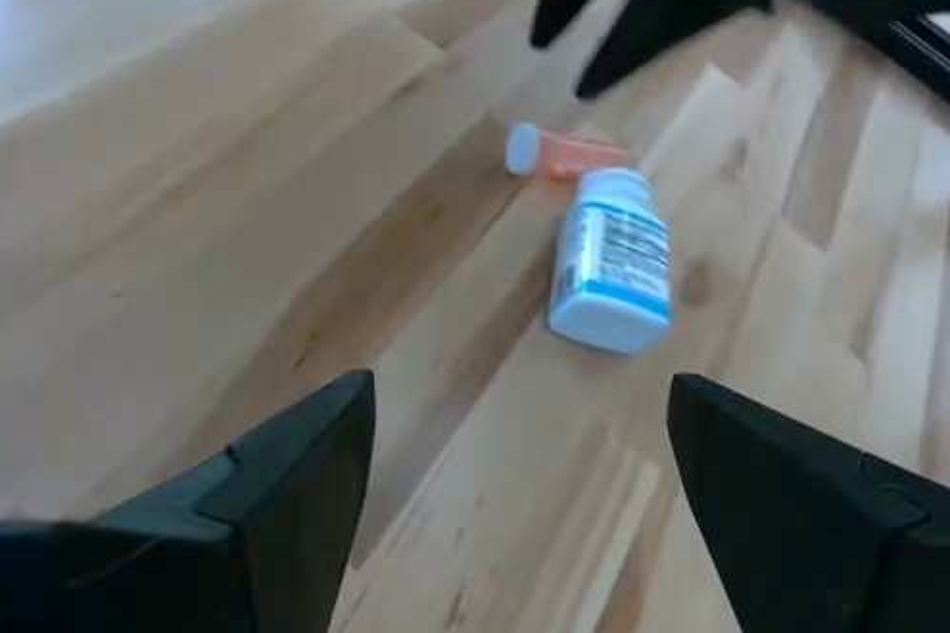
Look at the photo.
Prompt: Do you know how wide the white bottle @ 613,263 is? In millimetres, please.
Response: About 51 millimetres

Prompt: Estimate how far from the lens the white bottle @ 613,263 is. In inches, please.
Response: About 10.9 inches

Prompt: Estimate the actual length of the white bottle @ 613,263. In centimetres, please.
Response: About 9.0 centimetres

